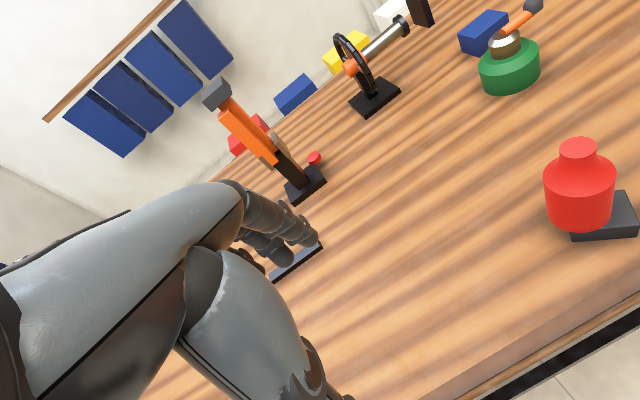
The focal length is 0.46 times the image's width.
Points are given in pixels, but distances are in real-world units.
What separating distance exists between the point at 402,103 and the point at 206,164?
300.4 cm

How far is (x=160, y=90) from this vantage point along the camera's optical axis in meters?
2.54

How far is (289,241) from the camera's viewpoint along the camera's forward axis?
0.641 ft

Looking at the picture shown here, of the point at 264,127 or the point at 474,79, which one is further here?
the point at 264,127

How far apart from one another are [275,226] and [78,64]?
3.26 meters

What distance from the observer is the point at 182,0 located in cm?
224.5

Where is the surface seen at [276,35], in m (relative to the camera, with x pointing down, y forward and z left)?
(-1.526, 2.819, 0.404)

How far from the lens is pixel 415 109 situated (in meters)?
0.69

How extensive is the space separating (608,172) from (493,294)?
0.19 m

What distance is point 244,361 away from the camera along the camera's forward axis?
0.08 m

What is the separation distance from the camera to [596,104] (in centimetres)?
46.5

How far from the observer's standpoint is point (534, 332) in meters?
0.35

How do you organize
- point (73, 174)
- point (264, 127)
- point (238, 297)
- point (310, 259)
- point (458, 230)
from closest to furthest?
1. point (238, 297)
2. point (458, 230)
3. point (310, 259)
4. point (264, 127)
5. point (73, 174)

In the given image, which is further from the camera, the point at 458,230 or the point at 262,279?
the point at 458,230

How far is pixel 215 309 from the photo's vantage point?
78 millimetres

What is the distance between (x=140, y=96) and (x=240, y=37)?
3.303 ft

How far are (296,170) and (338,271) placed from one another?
256 millimetres

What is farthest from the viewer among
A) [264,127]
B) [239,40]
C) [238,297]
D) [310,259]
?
[239,40]

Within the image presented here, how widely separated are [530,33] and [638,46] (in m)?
0.19

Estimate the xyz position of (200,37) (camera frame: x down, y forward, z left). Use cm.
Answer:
(-129.0, 241.3, 94.9)

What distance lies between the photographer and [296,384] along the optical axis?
3.52 inches

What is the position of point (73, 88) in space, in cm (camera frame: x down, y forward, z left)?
(-85.9, 234.0, 189.8)

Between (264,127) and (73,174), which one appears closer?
(264,127)
